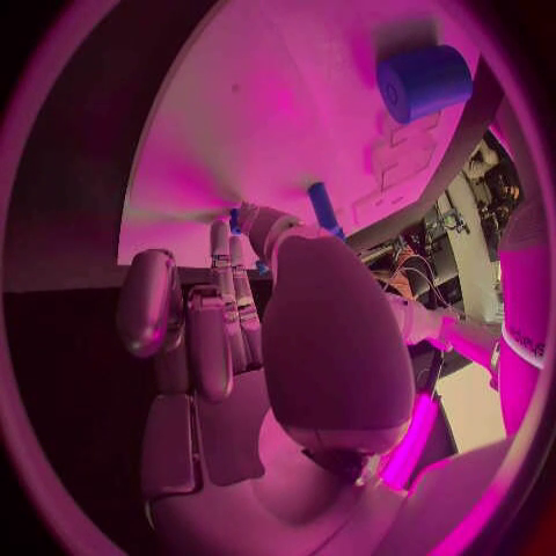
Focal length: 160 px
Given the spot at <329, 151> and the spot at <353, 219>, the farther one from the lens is the spot at <353, 219>.
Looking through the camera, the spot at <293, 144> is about 9.4 cm away.
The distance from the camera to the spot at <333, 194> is 16.5 cm.
